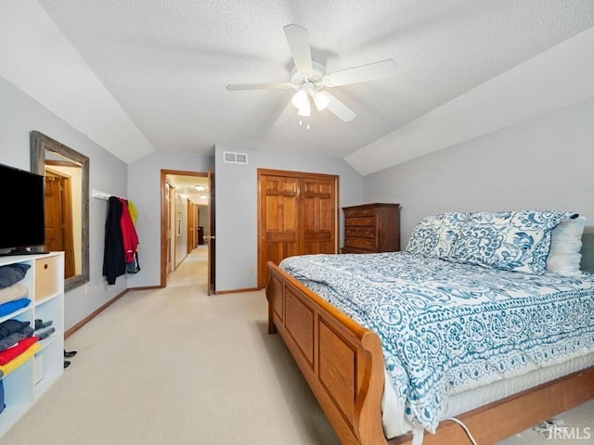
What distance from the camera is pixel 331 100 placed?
6.44 feet

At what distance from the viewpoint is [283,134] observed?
132 inches

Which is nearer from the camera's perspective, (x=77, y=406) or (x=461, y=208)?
(x=77, y=406)

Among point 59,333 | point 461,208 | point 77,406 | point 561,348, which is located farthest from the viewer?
point 461,208

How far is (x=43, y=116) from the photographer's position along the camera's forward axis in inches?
77.6

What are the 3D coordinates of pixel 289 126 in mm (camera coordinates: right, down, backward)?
(-104, -1272, -3070)

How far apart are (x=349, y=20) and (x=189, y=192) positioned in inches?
307

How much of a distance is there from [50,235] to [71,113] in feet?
3.84

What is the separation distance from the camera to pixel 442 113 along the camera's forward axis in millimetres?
2596

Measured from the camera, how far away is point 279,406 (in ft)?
4.80

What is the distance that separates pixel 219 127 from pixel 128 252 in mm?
2201

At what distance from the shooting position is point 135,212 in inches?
150

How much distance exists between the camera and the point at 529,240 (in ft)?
5.50

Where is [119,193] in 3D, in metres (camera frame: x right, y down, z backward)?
(-2.71, -0.45, -3.54)

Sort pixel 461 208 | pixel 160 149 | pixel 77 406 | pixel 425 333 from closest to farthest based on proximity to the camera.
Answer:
pixel 425 333, pixel 77 406, pixel 461 208, pixel 160 149

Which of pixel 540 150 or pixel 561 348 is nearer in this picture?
pixel 561 348

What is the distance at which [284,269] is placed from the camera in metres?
2.31

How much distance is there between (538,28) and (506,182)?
1.41 metres

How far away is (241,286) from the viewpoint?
386 centimetres

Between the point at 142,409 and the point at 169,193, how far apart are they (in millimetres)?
4641

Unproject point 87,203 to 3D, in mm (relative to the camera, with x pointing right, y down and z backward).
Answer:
(-2416, -220, -2678)

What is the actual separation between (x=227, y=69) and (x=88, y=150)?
2.08 metres

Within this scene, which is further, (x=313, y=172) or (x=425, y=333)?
(x=313, y=172)
